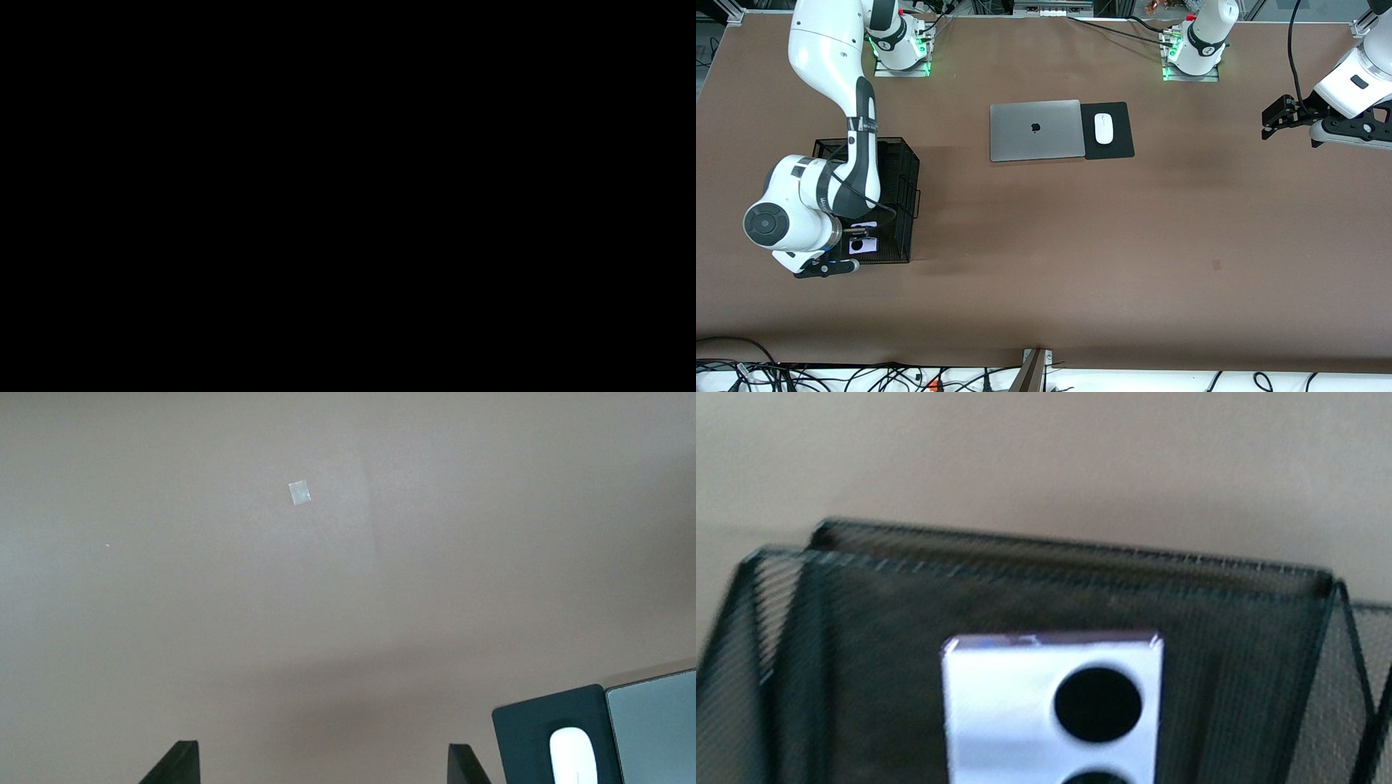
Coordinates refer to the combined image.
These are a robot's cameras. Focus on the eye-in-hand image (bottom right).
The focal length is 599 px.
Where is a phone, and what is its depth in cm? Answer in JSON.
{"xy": [1055, 743], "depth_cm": 20.8}
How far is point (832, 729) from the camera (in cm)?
29.0
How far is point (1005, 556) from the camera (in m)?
0.274
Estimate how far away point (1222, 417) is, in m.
0.267
